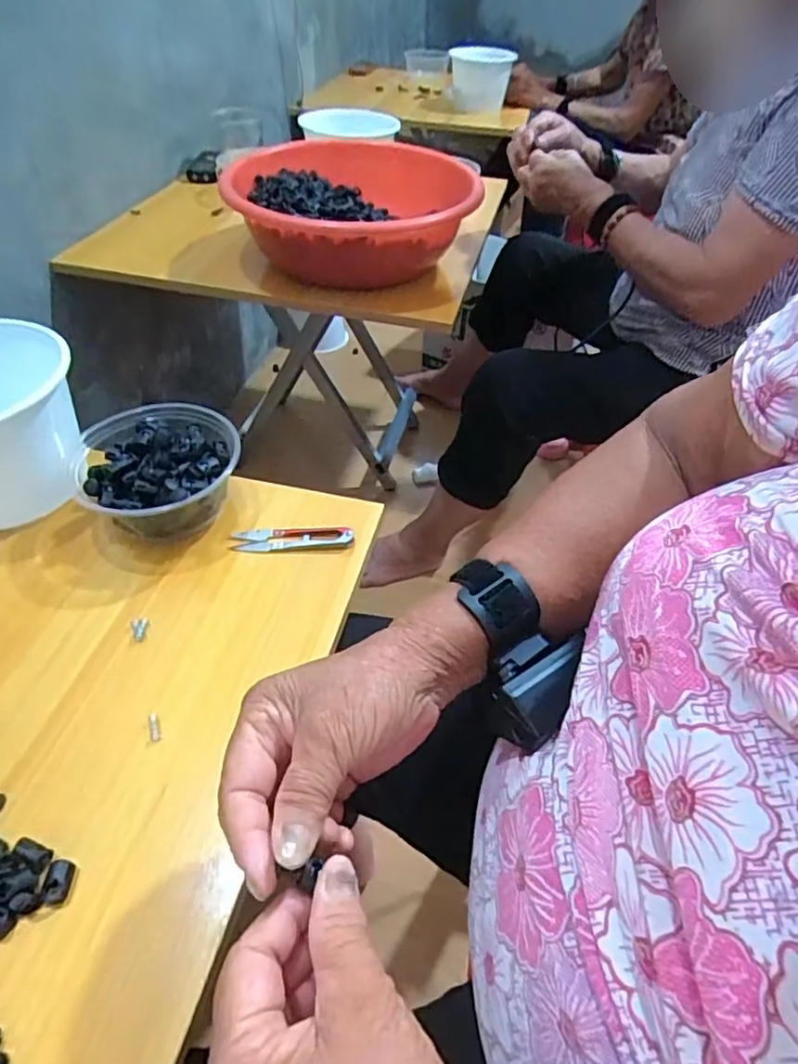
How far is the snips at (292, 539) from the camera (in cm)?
49.9
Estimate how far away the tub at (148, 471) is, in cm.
50.0
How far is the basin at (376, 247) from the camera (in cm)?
85.6
